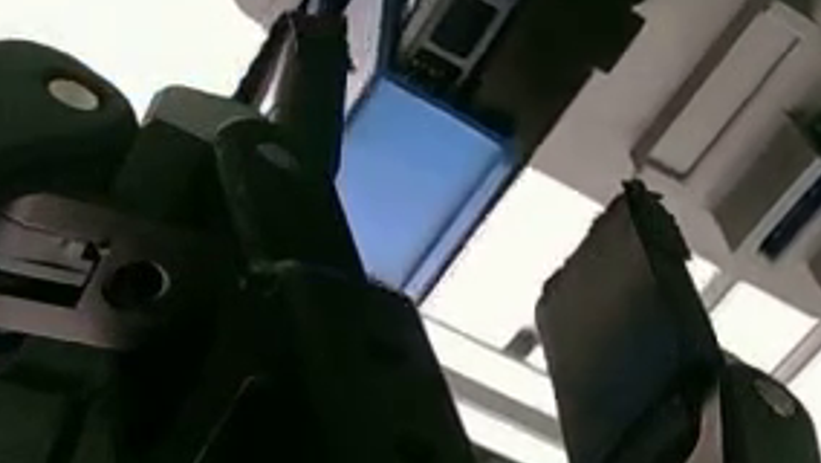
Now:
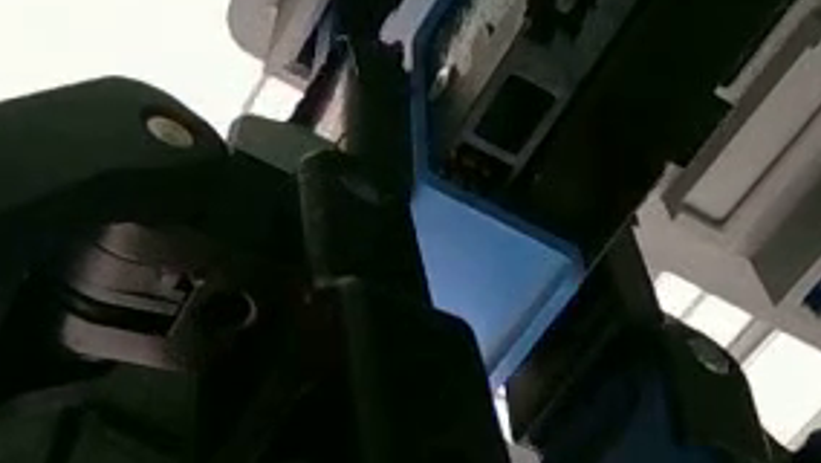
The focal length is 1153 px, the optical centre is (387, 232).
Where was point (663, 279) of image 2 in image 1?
hidden
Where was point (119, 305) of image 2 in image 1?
moved
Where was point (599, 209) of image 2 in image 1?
[538, 105]
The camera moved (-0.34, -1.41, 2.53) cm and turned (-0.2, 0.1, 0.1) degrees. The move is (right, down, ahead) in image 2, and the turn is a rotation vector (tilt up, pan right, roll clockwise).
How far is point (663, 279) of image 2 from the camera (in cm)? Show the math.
Match in image 1: hidden, so can't triangulate
Depth by eye ≈ 31.4 cm
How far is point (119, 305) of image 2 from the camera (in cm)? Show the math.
Match in image 1: it moved, so can't triangulate
Depth by eye ≈ 10.6 cm
